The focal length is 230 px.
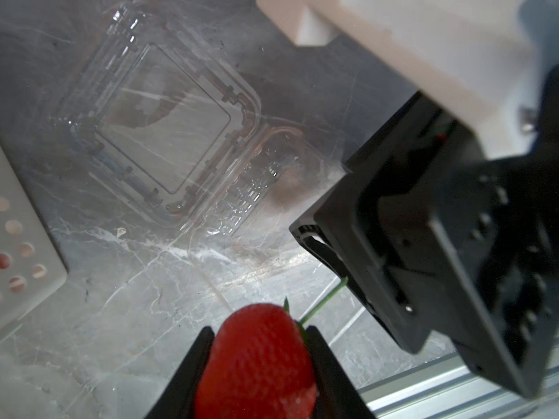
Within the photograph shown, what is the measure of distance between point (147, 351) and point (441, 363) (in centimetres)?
25.4

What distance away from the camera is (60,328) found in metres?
0.165

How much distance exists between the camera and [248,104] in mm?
158

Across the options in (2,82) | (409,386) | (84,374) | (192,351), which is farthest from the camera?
(409,386)

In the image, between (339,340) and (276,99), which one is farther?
(339,340)

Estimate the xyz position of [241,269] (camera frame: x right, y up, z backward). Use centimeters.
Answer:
(-3.0, -4.3, -17.9)

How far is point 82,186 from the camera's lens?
0.150 metres

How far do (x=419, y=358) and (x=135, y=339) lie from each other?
0.790ft

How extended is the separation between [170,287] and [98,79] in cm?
14.2

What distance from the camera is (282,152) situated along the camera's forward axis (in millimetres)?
168

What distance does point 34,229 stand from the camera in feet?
0.468

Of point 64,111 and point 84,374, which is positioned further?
point 84,374

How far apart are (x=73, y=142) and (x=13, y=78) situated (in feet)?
0.154

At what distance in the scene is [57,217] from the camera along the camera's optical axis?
15.1cm

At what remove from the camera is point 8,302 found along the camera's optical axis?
0.363 feet

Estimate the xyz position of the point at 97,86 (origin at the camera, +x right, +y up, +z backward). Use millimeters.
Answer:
(-117, 74, -141)

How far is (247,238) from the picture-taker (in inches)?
6.89
